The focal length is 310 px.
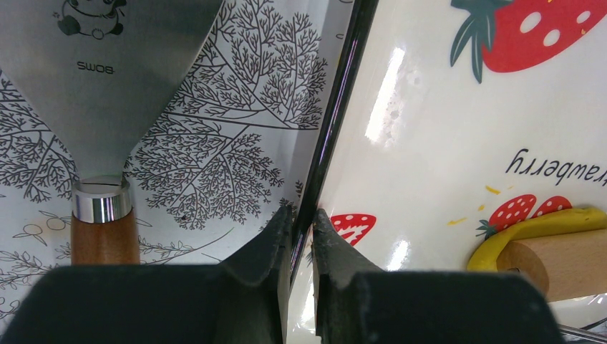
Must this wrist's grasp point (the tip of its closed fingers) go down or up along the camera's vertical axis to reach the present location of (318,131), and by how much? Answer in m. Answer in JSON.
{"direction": "up", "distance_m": 0.039}

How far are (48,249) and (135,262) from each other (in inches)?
1.71

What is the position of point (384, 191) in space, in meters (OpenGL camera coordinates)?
(0.042, -0.008, -0.162)

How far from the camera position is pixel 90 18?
0.097 metres

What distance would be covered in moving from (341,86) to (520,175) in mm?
132

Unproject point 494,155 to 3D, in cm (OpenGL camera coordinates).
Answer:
(10.5, 1.1, -16.9)

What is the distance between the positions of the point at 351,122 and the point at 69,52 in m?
0.107

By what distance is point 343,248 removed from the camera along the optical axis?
0.093 meters

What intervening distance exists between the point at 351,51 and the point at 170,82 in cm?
7.0

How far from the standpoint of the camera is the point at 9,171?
118mm

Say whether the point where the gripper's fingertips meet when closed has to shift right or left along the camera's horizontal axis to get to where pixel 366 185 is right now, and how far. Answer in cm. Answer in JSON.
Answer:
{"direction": "right", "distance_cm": 3.4}

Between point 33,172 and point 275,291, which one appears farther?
point 33,172

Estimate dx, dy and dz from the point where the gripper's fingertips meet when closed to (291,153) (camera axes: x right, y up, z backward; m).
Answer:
(-0.004, 0.029, 0.005)

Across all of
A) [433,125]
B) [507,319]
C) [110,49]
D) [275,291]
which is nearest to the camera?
[507,319]

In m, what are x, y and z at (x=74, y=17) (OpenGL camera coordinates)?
(-0.073, 0.050, -0.096)

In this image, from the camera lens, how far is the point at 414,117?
0.144 m

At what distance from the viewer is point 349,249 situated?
9.4 cm

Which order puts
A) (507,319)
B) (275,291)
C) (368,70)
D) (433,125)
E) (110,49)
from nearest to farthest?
(507,319) < (275,291) < (110,49) < (368,70) < (433,125)

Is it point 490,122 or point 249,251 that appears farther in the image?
point 490,122

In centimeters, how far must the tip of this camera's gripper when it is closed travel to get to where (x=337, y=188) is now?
2.3

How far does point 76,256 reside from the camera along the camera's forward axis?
0.394 ft

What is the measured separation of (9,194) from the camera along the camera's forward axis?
0.400 feet

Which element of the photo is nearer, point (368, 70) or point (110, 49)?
point (110, 49)

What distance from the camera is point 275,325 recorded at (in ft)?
0.263

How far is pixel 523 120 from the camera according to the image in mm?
160

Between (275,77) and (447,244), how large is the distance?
0.151 metres

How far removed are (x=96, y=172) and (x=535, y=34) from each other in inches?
7.70
